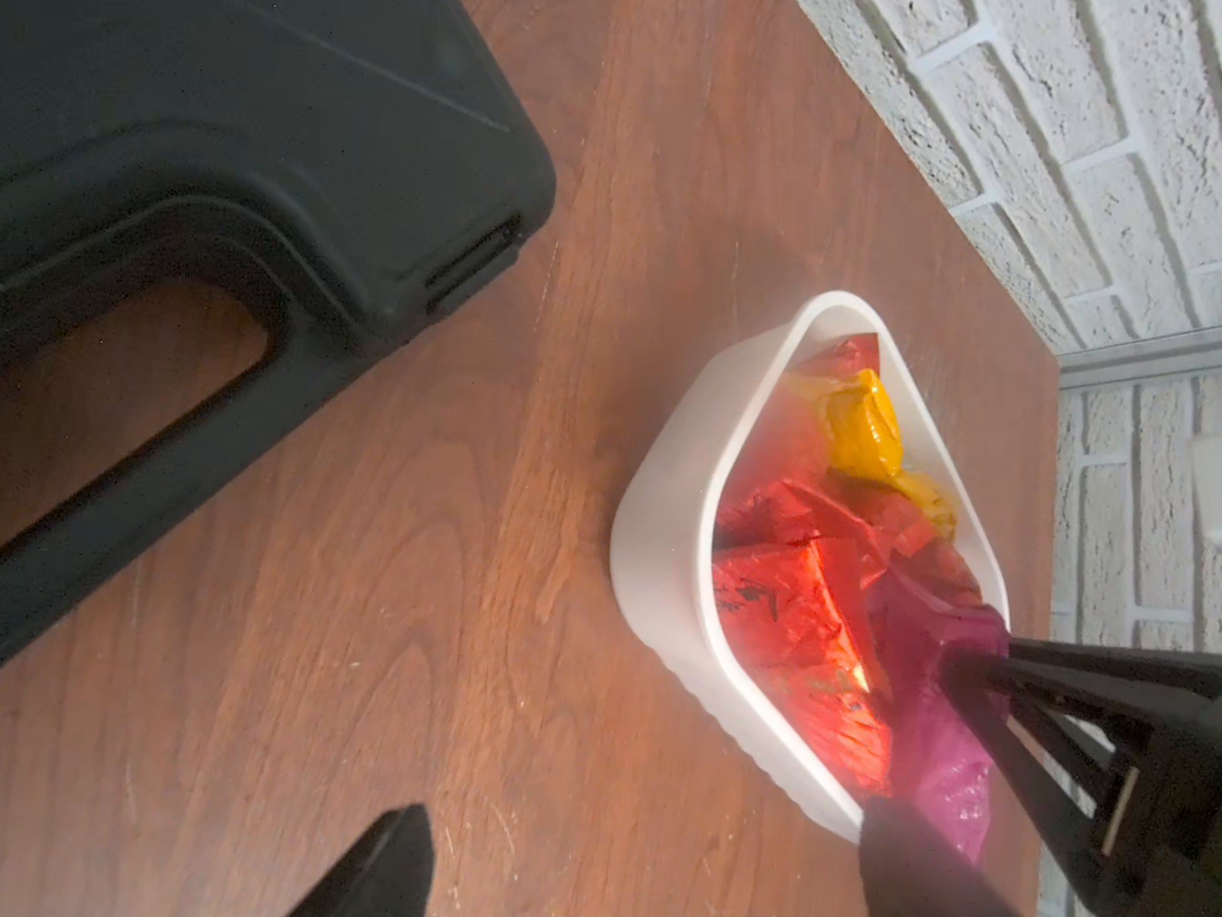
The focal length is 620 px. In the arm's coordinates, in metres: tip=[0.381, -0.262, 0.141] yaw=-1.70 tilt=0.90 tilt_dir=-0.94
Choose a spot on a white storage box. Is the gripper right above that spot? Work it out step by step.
White storage box: pixel (661, 545)
Where the gripper would land: (364, 687)
Gap right in the picture ≈ 0.080 m
Gap up in the picture ≈ 0.040 m
Picture right, in the arm's axes = (cos(yaw), sin(yaw)) = (cos(-1.70), sin(-1.70)) = (-0.129, -0.992)
Picture up, in the arm's axes = (-sin(yaw), cos(yaw)) = (0.992, -0.129)
Move = gap right × picture right + gap up × picture up = 0.080 × (-0.129, -0.992) + 0.040 × (0.992, -0.129) = (0.029, -0.085) m
Target = tip + move = (0.381, -0.262) + (0.029, -0.085) = (0.410, -0.347) m
Length of the move = √(0.029² + (-0.085)²) = 0.090 m
Lined up (within 0.02 m)? 0.090 ≥ 0.02, so no
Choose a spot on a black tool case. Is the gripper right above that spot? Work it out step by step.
Black tool case: pixel (73, 85)
Where the gripper would land: (364, 687)
Gap right in the picture ≈ -0.072 m
Gap up in the picture ≈ 0.112 m
Picture right, in the arm's axes = (cos(yaw), sin(yaw)) = (cos(-1.70), sin(-1.70)) = (-0.129, -0.992)
Picture up, in the arm's axes = (-sin(yaw), cos(yaw)) = (0.992, -0.129)
Move = gap right × picture right + gap up × picture up = -0.072 × (-0.129, -0.992) + 0.112 × (0.992, -0.129) = (0.120, 0.057) m
Target = tip + move = (0.381, -0.262) + (0.120, 0.057) = (0.501, -0.205) m
Length of the move = √(0.120² + 0.057²) = 0.133 m
Lined up (within 0.02 m)? 0.133 ≥ 0.02, so no
